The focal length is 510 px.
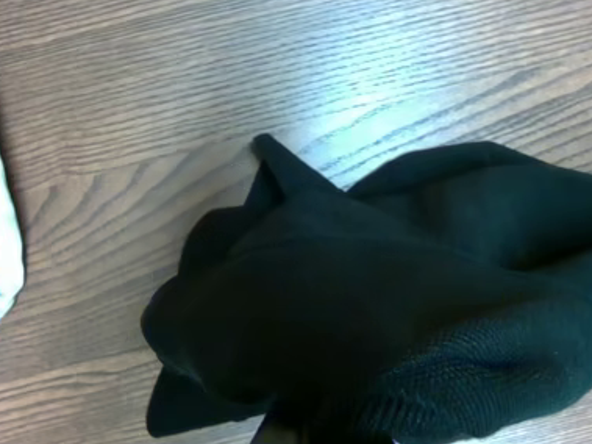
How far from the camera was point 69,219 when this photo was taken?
0.349 m

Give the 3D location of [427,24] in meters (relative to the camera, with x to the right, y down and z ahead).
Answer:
(0.089, -0.133, 0.335)

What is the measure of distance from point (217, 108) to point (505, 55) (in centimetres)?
19.8

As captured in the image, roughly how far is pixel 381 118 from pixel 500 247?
0.116 metres

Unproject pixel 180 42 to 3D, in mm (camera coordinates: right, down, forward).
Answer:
(-75, -117, 337)

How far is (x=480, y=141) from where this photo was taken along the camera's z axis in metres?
0.343

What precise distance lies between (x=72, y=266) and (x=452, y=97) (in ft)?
0.924

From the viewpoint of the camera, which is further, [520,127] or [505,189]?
[520,127]

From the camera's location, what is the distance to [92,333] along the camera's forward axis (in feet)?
1.171

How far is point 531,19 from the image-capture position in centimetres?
33.5

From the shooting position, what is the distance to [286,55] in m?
0.338

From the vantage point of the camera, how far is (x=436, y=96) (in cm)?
34.0

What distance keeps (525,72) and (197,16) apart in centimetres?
22.4

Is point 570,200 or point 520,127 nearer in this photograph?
point 570,200

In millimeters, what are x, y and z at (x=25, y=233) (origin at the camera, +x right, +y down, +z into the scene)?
(-180, 8, 350)

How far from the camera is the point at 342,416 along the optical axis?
7.5 centimetres

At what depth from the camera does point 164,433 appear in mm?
360

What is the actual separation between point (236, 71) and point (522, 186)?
0.663 ft

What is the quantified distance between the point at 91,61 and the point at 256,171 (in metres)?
0.128

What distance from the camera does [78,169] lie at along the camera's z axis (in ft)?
1.133
